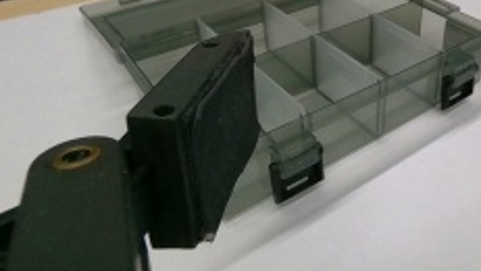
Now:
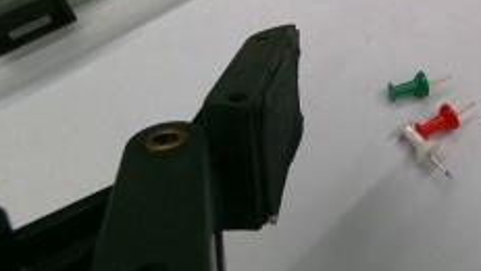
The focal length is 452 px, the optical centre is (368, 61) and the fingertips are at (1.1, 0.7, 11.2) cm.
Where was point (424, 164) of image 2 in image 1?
out of view
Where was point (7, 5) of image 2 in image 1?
[297, 168]
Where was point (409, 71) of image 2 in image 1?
out of view
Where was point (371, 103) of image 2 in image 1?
out of view
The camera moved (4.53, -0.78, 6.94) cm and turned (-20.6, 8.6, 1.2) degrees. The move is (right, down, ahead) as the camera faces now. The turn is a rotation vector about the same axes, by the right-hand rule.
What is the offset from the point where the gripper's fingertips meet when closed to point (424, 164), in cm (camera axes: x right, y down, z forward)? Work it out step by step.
Same point in image 1: out of view, so can't triangulate
Depth ≈ 14.2 cm
Right of the camera = (x − centre x) × depth / focal length = (424 − 368) × 14.2 / 452 = 1.8 cm
Down from the camera = (y − centre y) × depth / focal length = (164 − 61) × 14.2 / 452 = 3.2 cm
Offset = (right, down, depth) − fingertips = (1.8, 3.2, 14.2) − (1.1, 0.7, 11.2) = (0.7, 2.5, 3.0) cm
Between the fingers? no
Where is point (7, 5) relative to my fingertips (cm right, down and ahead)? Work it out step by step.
Same point in image 1: (297, 168)
Lens distortion: small
Corrected for the turn = (297, 168) rotated by (20.6, -8.6, -1.2) degrees = (227, 6)
Disparity in x = 227 − 7 = 220 px
Pixels from centre = 227 − 368 = -141 px
Depth = (focal length × move right − pixels from centre × move ahead) / disparity = (452 × 4.53 − (-141) × 6.94) / 220 = (2047.56 − (-978.54)) / 220 = 3026.1 / 220 = 13.8 cm
Right of the camera ≈ -11.2 cm
Down from the camera ≈ -1.7 cm
Offset = (right, down, depth) − fingertips = (-11.2, -1.7, 13.8) − (1.1, 0.7, 11.2) = (-12.3, -2.4, 2.6) cm
Between the fingers? no
